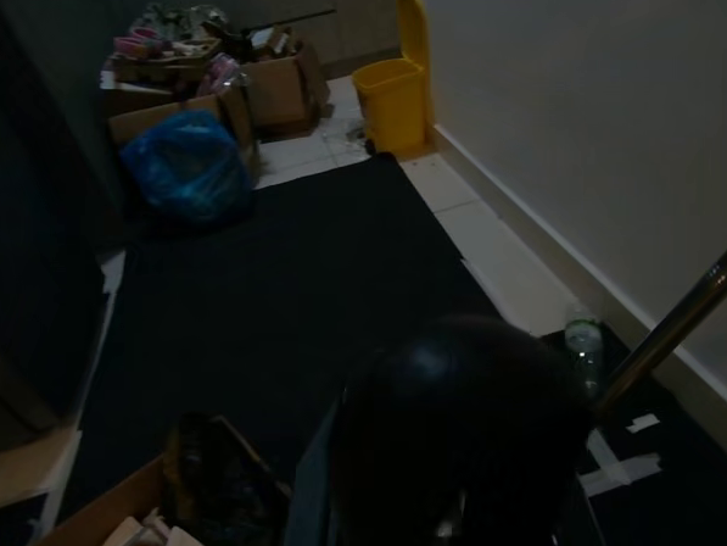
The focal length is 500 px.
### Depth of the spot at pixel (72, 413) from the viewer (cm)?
101.9

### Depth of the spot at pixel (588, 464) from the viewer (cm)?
75.3

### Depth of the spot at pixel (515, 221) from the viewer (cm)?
121.4

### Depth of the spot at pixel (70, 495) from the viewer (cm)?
87.8

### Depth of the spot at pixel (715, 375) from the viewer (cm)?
72.4

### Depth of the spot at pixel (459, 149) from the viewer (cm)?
144.7

